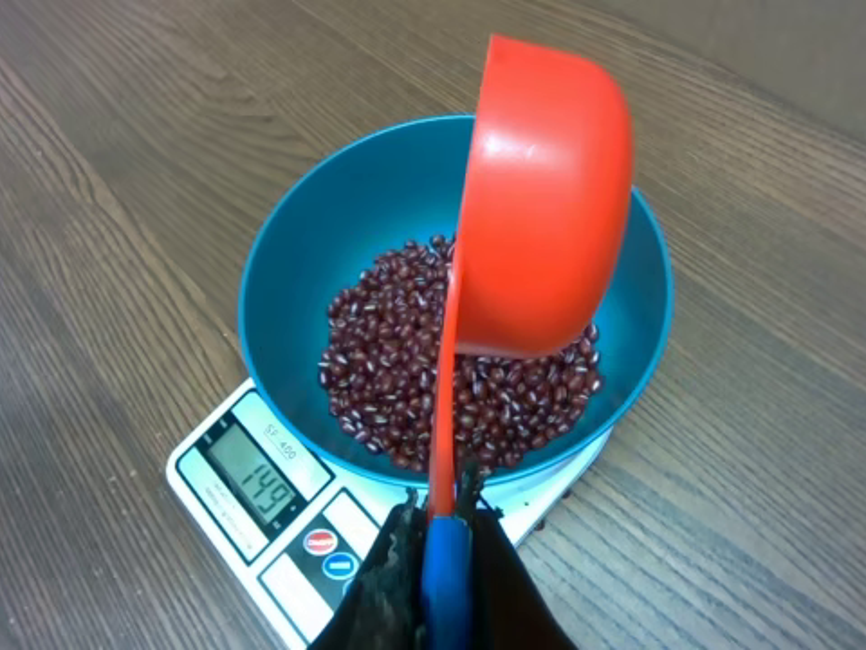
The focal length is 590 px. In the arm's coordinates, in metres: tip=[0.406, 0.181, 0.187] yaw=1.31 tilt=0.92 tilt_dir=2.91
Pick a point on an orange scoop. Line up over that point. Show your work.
Orange scoop: at (551, 150)
Spot straight below the gripper: (480, 601)
Gap right in the image ≈ 0.017 m
Gap up in the image ≈ 0.061 m
Image right, in the arm's axes = (cos(yaw), sin(yaw)) = (cos(1.31), sin(1.31)) = (0.258, 0.966)
Image up, in the arm's axes = (-sin(yaw), cos(yaw)) = (-0.966, 0.258)
Move = gap right * image right + gap up * image up = 0.017 * (0.258, 0.966) + 0.061 * (-0.966, 0.258) = (-0.055, 0.032) m
Goal = tip + move = (0.406, 0.181) + (-0.055, 0.032) = (0.351, 0.213) m
Distance to move = sqrt((-0.055)^2 + 0.032^2) = 0.064 m
Already lined up (within 0.02 m)? 0.064 >= 0.02, so no
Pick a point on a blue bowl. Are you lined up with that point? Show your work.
Blue bowl: at (376, 199)
Spot straight below the gripper: (480, 601)
Gap right in the image ≈ -0.048 m
Gap up in the image ≈ 0.175 m
Image right, in the arm's axes = (cos(yaw), sin(yaw)) = (cos(1.31), sin(1.31)) = (0.258, 0.966)
Image up, in the arm's axes = (-sin(yaw), cos(yaw)) = (-0.966, 0.258)
Move = gap right * image right + gap up * image up = -0.048 * (0.258, 0.966) + 0.175 * (-0.966, 0.258) = (-0.181, -0.001) m
Goal = tip + move = (0.406, 0.181) + (-0.181, -0.001) = (0.225, 0.180) m
Distance to move = sqrt((-0.181)^2 + (-0.001)^2) = 0.181 m
Lined up (within 0.02 m)? 0.181 >= 0.02, so no
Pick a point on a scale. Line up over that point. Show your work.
Scale: at (287, 513)
Spot straight below the gripper: (480, 601)
Gap right in the image ≈ -0.090 m
Gap up in the image ≈ 0.036 m
Image right, in the arm's axes = (cos(yaw), sin(yaw)) = (cos(1.31), sin(1.31)) = (0.258, 0.966)
Image up, in the arm's axes = (-sin(yaw), cos(yaw)) = (-0.966, 0.258)
Move = gap right * image right + gap up * image up = -0.090 * (0.258, 0.966) + 0.036 * (-0.966, 0.258) = (-0.058, -0.078) m
Goal = tip + move = (0.406, 0.181) + (-0.058, -0.078) = (0.348, 0.103) m
Distance to move = sqrt((-0.058)^2 + (-0.078)^2) = 0.097 m
Already lined up (within 0.02 m)? 0.097 >= 0.02, so no
